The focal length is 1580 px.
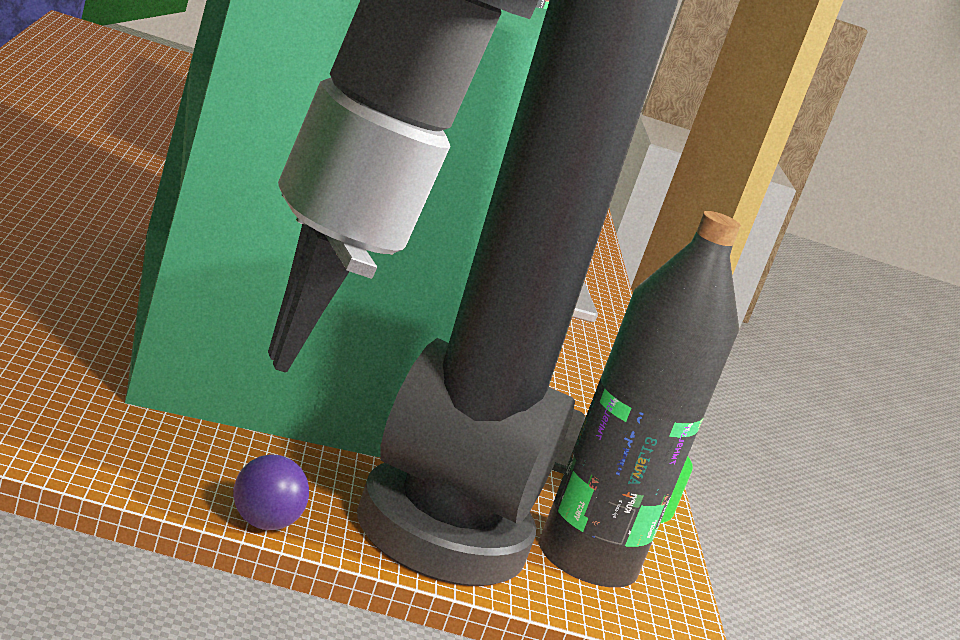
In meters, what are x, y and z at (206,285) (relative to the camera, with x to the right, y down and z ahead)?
(-0.222, -0.028, 1.278)

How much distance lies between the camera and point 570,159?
1077 millimetres

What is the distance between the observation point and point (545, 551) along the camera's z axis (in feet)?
4.260

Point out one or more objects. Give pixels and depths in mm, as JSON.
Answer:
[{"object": "bottle", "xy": [646, 412], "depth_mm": 1225}]

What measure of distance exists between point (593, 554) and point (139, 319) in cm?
47.4

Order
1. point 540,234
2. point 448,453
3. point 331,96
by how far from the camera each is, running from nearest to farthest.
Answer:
point 331,96 → point 540,234 → point 448,453

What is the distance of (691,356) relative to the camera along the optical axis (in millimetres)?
1207

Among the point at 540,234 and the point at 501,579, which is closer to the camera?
the point at 540,234

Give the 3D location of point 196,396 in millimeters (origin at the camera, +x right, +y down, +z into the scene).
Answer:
(-237, 64, 1317)

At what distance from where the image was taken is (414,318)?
1.317m

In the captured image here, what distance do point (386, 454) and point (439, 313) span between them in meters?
0.153

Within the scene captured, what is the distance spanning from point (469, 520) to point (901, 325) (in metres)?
4.414

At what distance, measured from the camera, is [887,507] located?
387.3cm

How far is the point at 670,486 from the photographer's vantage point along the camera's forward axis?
1265 millimetres

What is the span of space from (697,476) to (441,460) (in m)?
2.557

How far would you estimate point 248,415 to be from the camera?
1.331 meters

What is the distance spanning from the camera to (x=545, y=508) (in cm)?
137.7

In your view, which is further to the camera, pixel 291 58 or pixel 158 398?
pixel 158 398
